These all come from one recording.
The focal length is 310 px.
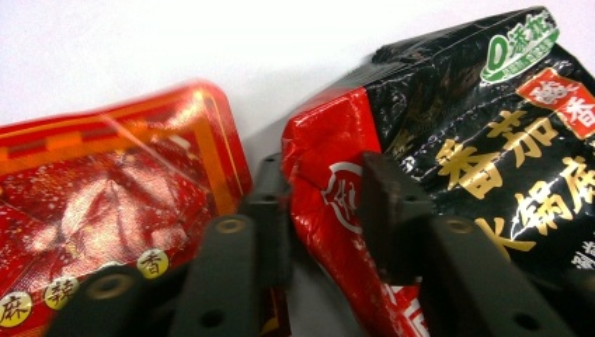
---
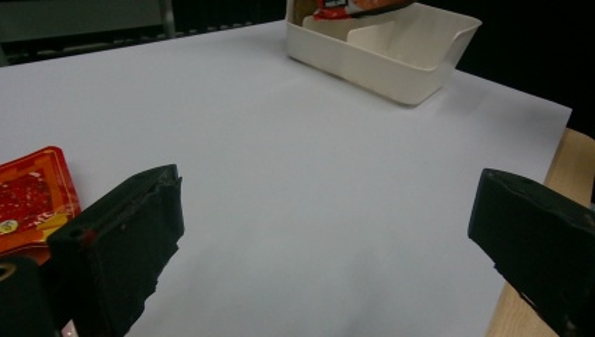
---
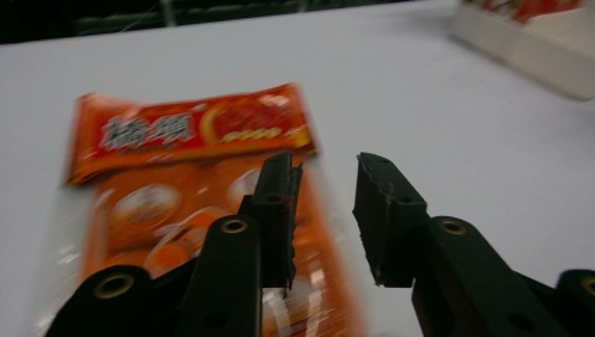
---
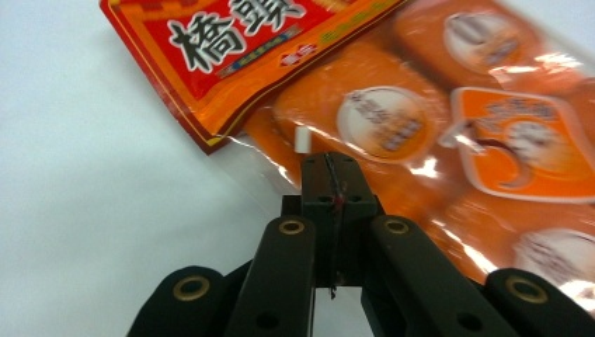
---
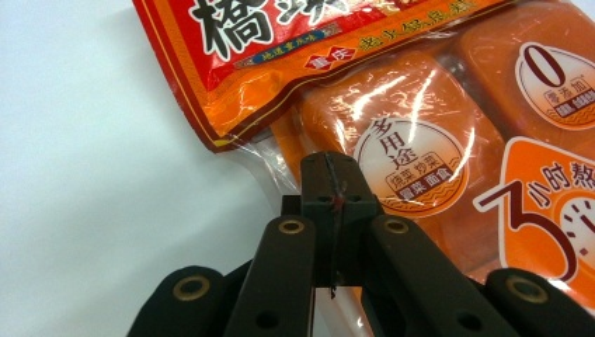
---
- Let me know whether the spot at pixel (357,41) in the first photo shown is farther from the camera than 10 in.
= No.
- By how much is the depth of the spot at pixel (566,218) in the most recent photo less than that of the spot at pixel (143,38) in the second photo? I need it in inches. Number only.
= 75.4
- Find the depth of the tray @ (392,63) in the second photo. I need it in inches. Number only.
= 13.9
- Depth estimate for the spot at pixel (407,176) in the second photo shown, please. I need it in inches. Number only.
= 10.8
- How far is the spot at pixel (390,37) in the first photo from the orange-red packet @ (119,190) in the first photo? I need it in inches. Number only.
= 5.3
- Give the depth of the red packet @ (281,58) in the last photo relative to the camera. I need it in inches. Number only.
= 4.6
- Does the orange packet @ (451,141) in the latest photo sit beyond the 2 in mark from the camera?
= Yes.
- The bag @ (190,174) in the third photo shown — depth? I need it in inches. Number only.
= 8.2
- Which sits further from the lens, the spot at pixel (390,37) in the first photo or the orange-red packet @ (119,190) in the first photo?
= spot at pixel (390,37) in the first photo
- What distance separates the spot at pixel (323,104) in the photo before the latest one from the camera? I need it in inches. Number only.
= 4.2
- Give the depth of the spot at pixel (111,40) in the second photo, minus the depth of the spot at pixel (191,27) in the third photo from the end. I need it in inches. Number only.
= 58.9
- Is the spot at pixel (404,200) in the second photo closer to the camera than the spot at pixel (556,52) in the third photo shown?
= Yes.
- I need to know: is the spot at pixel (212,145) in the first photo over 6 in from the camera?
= No.
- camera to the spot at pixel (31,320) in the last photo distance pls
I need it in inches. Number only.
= 4.0
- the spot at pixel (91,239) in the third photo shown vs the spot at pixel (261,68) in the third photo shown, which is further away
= spot at pixel (261,68) in the third photo shown
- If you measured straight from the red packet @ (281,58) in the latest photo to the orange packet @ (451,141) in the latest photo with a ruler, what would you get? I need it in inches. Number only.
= 2.7
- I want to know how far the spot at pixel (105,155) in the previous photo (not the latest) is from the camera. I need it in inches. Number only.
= 4.9
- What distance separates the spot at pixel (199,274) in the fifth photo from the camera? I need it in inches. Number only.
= 2.4
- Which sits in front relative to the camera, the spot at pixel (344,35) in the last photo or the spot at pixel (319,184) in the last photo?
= spot at pixel (319,184) in the last photo
